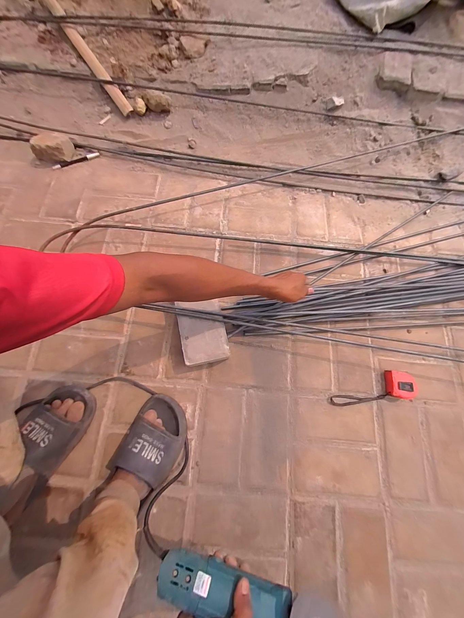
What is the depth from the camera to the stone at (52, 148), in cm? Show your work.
Edge pixels: (30, 148), (75, 148)
True span parallel to the image plane ≈ 14.0 cm
Span in the image = 75 − 30 = 45 px
Focal length ≈ 230 px
Distance = focal length × true span ÷ span in the image = 230 × 14.0 ÷ 45 = 71.6 cm
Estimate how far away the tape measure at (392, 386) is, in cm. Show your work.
Edge pixels: (327, 399), (417, 390)
True span parallel to the image plane ≈ 21.6 cm
Span in the image = √((417 − 327)² + (399 − 390)²) = 90 px
Distance = focal length × true span ÷ span in the image = 230 × 21.6 ÷ 90 = 55.2 cm
